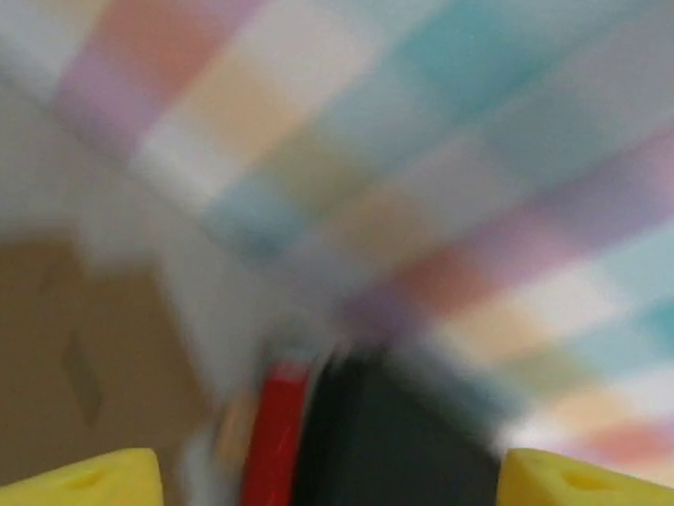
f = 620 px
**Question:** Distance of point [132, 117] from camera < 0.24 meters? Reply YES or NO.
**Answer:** NO.

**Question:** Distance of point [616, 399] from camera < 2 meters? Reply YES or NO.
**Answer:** YES.

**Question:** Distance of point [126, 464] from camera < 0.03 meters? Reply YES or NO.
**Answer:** NO.

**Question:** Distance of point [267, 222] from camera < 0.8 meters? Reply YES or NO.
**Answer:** YES.

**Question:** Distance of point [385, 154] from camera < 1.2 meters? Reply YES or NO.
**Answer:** YES.

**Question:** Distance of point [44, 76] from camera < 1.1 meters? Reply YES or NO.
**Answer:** YES.

